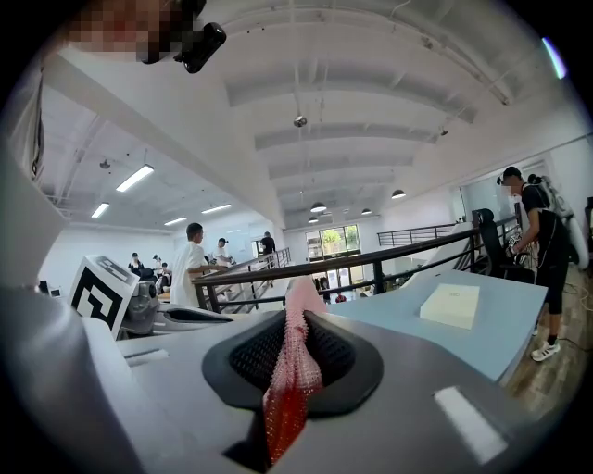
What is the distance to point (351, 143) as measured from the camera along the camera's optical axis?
3.606 metres

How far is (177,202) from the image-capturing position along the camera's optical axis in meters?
4.961

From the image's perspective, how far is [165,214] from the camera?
528.1cm

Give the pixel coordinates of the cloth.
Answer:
(292, 366)

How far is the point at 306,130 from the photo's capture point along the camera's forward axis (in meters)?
2.988

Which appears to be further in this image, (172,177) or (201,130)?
(172,177)

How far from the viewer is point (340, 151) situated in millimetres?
3987

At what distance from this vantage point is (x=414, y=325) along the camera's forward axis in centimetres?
45.5

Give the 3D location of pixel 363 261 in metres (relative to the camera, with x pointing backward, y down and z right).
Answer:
(-1.031, 0.169, 0.539)

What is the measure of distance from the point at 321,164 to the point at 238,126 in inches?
127.84

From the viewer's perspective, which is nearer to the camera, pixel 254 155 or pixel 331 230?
pixel 254 155

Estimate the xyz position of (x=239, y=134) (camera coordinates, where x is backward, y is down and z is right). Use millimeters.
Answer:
(-2237, -2043, -1072)

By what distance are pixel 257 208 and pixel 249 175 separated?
34.72 inches

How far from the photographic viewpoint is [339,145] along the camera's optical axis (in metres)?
3.689

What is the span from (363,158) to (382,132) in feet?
4.895

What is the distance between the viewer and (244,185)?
2.511 meters

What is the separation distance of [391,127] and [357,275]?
26.815ft
